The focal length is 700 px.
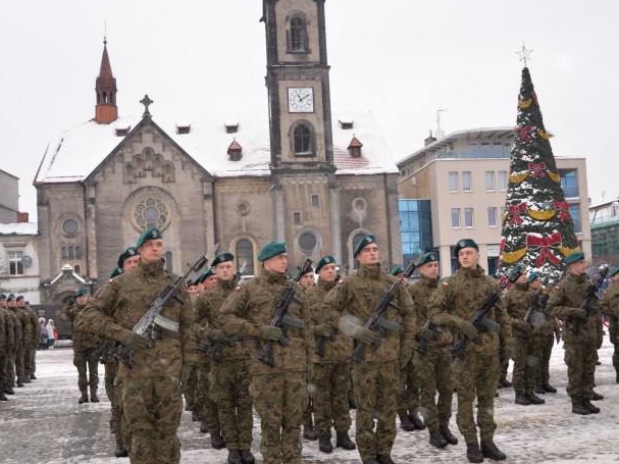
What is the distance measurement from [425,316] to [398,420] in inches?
75.2

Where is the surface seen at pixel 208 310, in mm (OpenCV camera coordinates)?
(-1185, 926, 8185)

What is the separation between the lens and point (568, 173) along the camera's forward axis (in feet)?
192

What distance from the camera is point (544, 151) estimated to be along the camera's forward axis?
1113 inches

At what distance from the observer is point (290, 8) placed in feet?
155

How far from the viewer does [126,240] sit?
4562 cm

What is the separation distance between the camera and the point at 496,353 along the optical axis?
671cm

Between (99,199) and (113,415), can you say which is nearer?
(113,415)

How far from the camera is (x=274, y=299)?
6.40 meters

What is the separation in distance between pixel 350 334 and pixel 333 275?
2187 millimetres

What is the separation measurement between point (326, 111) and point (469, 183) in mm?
14809

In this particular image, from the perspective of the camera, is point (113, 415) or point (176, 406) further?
point (113, 415)

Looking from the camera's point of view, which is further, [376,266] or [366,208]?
[366,208]

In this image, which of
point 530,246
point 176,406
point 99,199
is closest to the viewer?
point 176,406

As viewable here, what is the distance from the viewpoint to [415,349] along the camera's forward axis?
817 cm

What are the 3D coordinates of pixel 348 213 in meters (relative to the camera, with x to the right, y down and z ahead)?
(2.63, -1.22, 47.22)

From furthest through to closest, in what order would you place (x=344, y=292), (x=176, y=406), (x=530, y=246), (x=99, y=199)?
(x=99, y=199)
(x=530, y=246)
(x=344, y=292)
(x=176, y=406)

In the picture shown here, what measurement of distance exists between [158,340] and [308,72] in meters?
43.0

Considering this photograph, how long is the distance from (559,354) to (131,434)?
15244 millimetres

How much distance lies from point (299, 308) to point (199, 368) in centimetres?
280

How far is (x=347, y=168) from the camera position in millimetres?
48252

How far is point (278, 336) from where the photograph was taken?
584 centimetres

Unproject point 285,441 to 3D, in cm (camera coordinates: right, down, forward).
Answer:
(-21, 182, 596)
